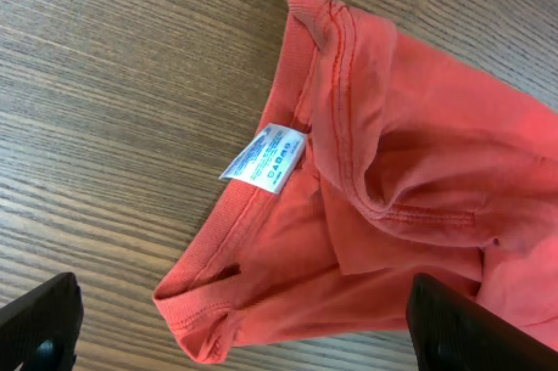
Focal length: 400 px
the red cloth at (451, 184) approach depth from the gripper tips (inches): 4
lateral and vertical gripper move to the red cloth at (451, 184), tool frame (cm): 10 to the right, 3 down
